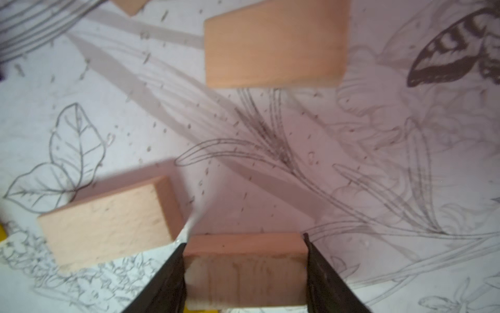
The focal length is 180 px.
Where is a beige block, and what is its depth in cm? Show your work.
Position in the image: (243, 270)
Opposite edges: (185, 272), (306, 269)
Apparent size = √((306 − 185)² + (272 − 269)²) = 121 px
Actual size ≈ 5.7 cm
Depth = focal length × actual size ÷ apparent size = 180 × 5.7 ÷ 121 = 8.5 cm
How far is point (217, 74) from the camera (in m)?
0.084
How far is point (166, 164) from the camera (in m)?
0.093
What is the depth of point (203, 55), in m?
0.085
